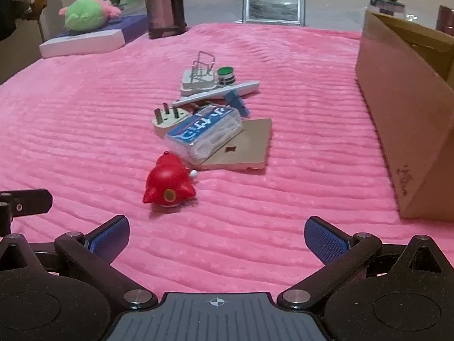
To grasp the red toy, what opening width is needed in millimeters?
45
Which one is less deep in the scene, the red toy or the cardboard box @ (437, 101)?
cardboard box
